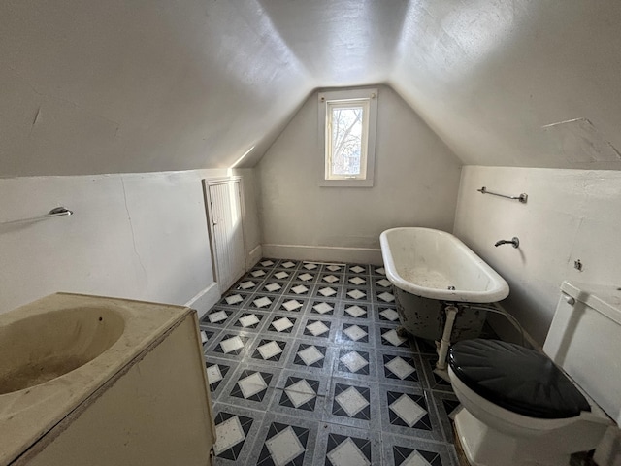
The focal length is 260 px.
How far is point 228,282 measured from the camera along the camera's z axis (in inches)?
105

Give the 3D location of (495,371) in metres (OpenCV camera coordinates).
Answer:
(0.71, 0.53, 0.98)

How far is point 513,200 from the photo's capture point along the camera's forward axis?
1.78 metres

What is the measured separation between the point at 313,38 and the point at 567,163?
4.97 ft

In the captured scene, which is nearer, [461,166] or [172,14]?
[172,14]

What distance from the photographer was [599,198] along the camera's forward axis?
115cm

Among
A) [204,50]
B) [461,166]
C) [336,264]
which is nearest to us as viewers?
[204,50]

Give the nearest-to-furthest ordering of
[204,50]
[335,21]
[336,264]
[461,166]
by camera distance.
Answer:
[204,50] → [335,21] → [461,166] → [336,264]

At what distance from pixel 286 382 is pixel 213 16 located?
6.11 ft

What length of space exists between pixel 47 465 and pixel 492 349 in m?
1.42

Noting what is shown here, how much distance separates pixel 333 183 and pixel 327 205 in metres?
0.27

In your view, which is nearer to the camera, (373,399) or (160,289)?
(373,399)

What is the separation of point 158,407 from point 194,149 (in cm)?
160

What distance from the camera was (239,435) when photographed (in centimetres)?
125

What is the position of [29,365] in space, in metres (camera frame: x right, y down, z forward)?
(-0.92, 0.44, 0.85)

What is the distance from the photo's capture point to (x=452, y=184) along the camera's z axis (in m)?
2.82

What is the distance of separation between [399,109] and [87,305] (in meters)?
2.98

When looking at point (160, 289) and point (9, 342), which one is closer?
point (9, 342)

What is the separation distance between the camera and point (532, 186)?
1.60 meters

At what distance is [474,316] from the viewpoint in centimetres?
155

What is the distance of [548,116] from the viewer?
3.71 ft

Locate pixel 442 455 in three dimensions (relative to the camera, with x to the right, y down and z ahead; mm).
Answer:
(594, 999, 1155)

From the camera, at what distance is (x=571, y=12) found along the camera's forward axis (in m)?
0.72
